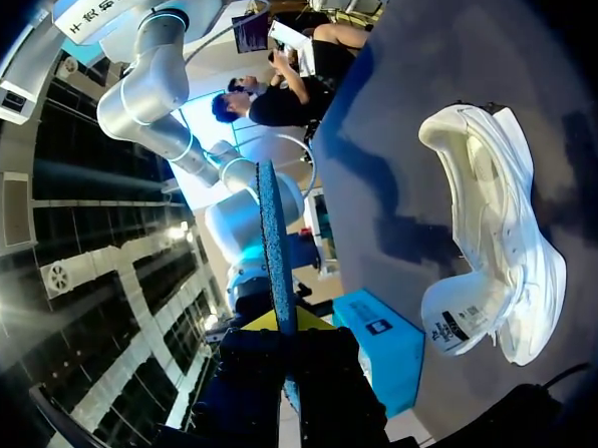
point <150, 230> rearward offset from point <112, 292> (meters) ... 1.7
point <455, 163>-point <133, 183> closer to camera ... point <455, 163>
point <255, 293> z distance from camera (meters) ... 0.2
